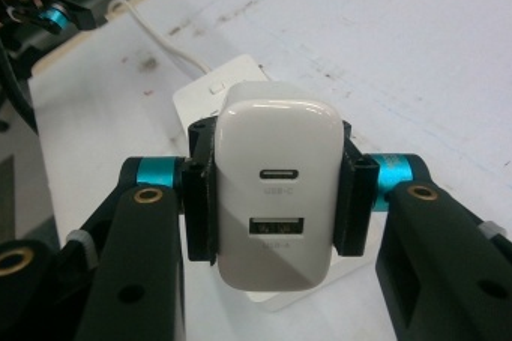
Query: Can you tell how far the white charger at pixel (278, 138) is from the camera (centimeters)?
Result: The depth is 8.6 cm.
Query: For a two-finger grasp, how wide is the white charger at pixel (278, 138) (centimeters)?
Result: Somewhere near 3.3 cm.
